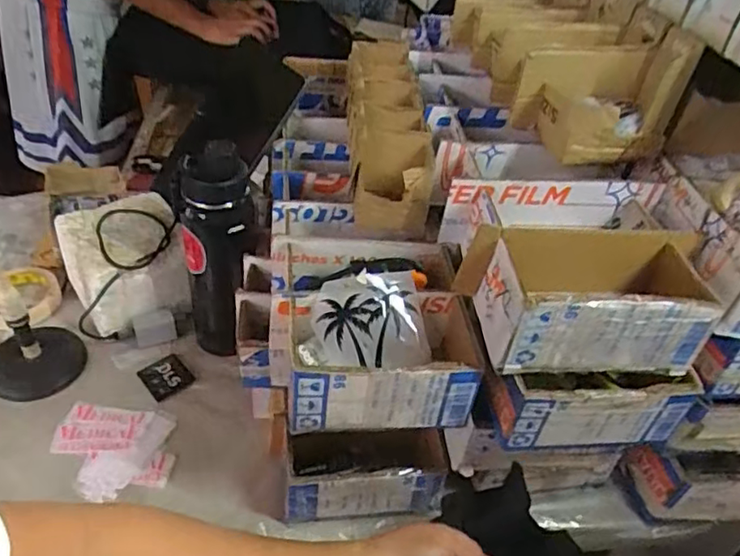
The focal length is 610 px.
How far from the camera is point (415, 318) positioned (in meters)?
0.519

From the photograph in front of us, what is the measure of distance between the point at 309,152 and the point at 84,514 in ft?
1.627

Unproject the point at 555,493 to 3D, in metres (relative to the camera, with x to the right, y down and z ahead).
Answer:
(0.200, 0.233, 0.657)

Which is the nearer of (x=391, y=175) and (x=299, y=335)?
(x=299, y=335)

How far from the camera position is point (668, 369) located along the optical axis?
47.5 cm

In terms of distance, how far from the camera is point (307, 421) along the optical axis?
1.600 feet

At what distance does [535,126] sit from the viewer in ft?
1.935

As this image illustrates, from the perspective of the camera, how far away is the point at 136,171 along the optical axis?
1.138m

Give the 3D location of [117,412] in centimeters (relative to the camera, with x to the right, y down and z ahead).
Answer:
(-29.1, 15.5, 70.2)

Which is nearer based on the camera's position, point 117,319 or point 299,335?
point 299,335

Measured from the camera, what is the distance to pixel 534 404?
1.533 ft

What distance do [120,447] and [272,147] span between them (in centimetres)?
37.8

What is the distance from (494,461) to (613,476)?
8.33 inches

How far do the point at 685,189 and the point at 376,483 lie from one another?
394mm

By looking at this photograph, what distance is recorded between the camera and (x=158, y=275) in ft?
2.589

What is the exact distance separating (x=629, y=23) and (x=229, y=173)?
0.425m

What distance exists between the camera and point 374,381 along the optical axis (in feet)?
1.534

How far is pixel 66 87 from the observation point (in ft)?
5.136

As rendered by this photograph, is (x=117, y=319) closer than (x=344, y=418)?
No

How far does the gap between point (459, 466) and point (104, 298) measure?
0.454 m

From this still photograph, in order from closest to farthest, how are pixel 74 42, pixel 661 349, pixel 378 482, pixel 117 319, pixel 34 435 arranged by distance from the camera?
pixel 661 349 < pixel 378 482 < pixel 34 435 < pixel 117 319 < pixel 74 42

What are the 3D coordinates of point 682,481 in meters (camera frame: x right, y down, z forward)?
(0.303, 0.198, 0.590)

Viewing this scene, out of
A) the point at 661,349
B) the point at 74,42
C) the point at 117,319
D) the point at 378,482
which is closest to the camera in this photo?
the point at 661,349
